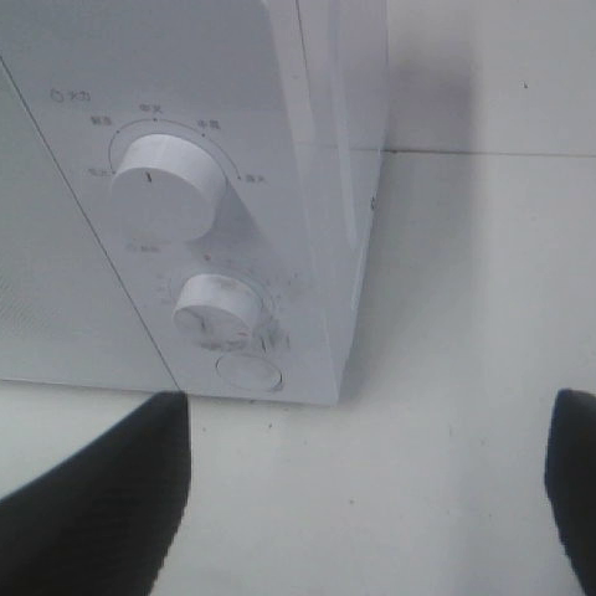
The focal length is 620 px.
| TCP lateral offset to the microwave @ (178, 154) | Left: 0.064 m |
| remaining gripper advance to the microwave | 0.117 m |
